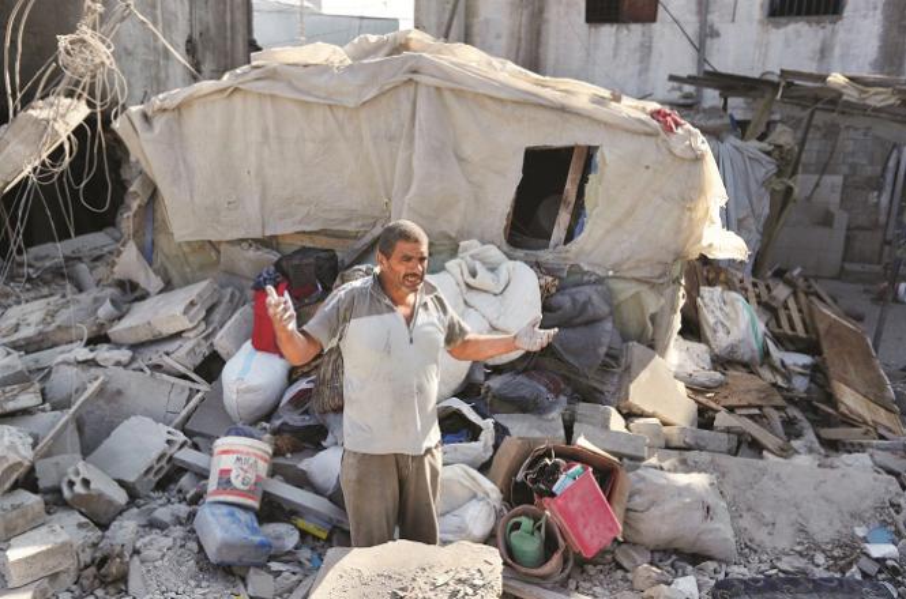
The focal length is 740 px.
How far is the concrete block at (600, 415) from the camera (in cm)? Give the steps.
Endpoints: (574, 412), (625, 420)
True size ≈ 36.0 cm
Size in pixels = √((625 - 574)² + (420 - 412)²) = 52 px
Distance from the camera = focal length × true size / size in pixels = 740 × 36.0 / 52 = 512.3 cm
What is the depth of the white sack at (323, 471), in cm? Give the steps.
Endpoints: (328, 447), (328, 496)
True size ≈ 29.7 cm
Size in pixels = 496 - 447 = 49 px
Distance from the camera = focal length × true size / size in pixels = 740 × 29.7 / 49 = 448.5 cm
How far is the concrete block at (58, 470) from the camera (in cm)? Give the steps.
Endpoints: (35, 462), (79, 461)
True size ≈ 25.8 cm
Size in pixels = √((79 - 35)² + (462 - 461)²) = 44 px
Distance from the camera = focal length × true size / size in pixels = 740 × 25.8 / 44 = 433.9 cm
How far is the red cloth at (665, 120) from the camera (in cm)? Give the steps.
Endpoints: (653, 108), (676, 132)
True size ≈ 26.3 cm
Size in pixels = √((676 - 653)² + (132 - 108)²) = 33 px
Distance from the camera = focal length × true size / size in pixels = 740 × 26.3 / 33 = 589.8 cm
